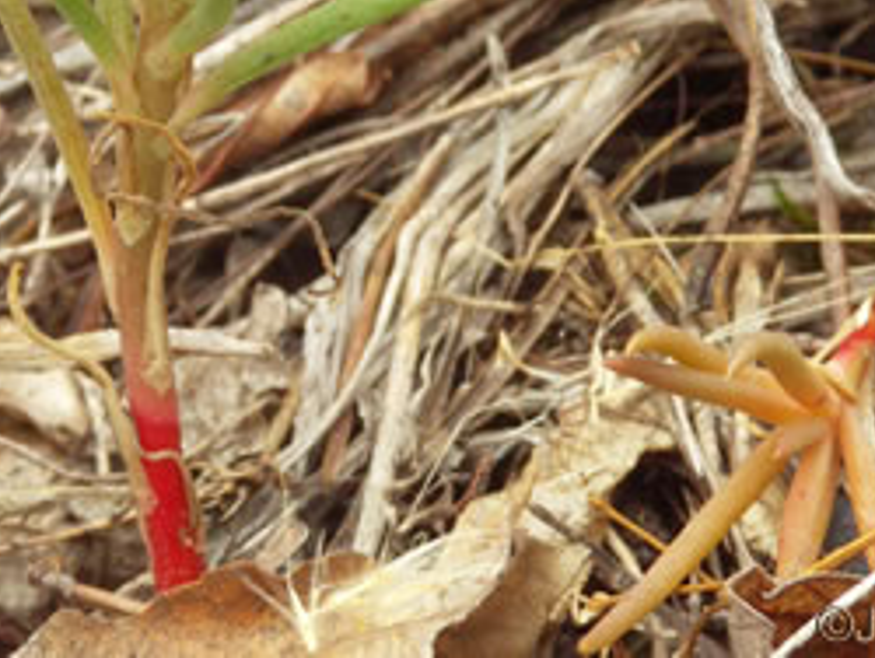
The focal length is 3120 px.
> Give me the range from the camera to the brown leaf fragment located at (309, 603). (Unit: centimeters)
14.1 centimeters from the camera.
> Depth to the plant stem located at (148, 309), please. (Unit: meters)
0.140 meters, roughly.
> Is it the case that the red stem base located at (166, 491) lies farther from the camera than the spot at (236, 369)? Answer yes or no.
no
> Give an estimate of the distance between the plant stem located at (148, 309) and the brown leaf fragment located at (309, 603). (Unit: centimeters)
My estimate is 1.5 centimeters.
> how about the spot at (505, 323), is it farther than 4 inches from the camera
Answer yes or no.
yes
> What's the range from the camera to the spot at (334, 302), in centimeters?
About 16.5 centimeters from the camera.
